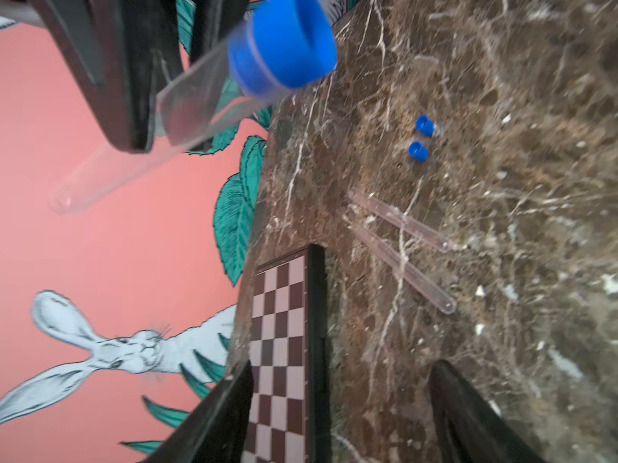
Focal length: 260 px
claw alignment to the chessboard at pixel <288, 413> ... Left 5.8 cm and down 23.8 cm
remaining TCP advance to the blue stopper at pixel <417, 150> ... 22.7 cm
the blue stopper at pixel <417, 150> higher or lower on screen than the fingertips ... Higher
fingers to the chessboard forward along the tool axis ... 11.7 cm
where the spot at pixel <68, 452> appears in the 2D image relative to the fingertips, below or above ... Below
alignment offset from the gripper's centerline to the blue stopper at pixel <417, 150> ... Right 8.8 cm and up 2.7 cm
